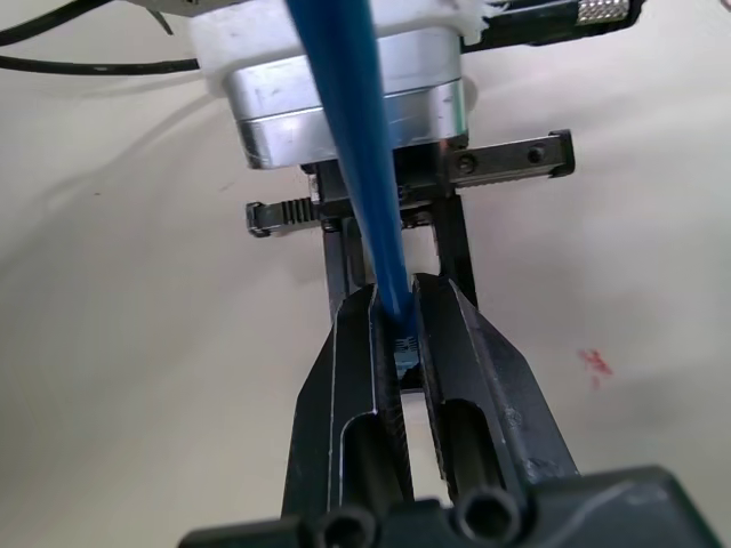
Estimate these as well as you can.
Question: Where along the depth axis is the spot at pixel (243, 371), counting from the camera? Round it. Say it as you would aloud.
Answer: sixteen centimetres

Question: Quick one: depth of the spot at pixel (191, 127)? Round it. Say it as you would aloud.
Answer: twenty centimetres

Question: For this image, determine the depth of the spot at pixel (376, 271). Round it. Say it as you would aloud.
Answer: eight centimetres

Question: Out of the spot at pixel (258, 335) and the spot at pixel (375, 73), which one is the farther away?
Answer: the spot at pixel (258, 335)

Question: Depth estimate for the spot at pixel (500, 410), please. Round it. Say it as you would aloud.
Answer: six centimetres

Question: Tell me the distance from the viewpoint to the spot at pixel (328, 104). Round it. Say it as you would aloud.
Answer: five centimetres

